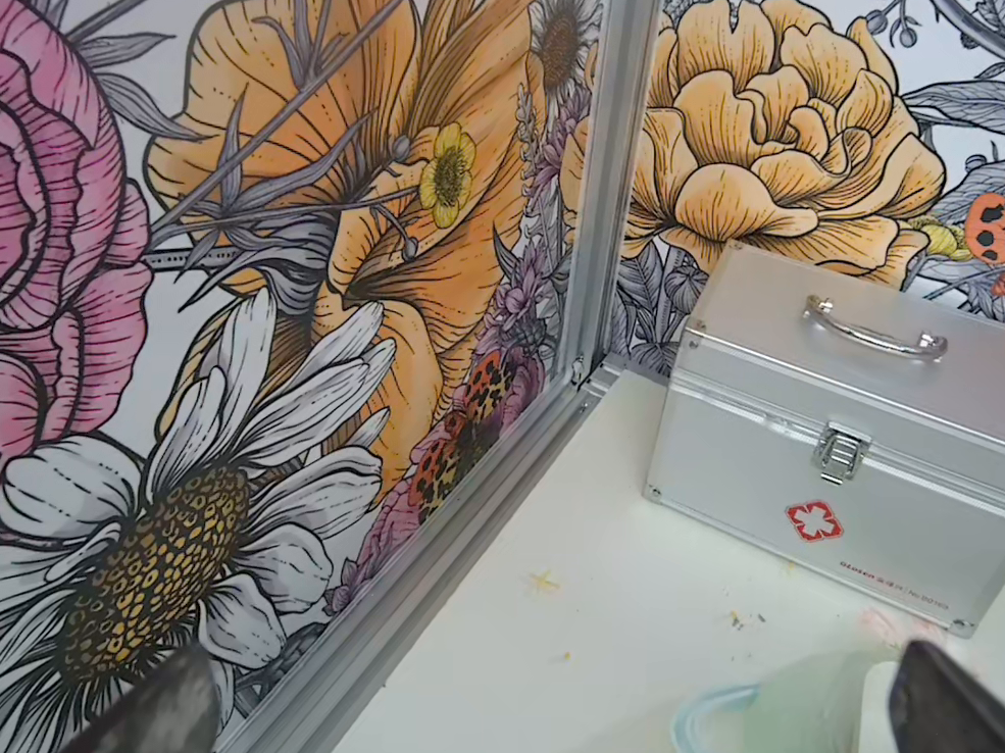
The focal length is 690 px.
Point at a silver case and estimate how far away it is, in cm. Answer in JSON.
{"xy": [947, 498], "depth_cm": 45.2}
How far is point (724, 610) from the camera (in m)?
0.491
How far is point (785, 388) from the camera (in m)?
0.471
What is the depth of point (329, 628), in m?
0.497
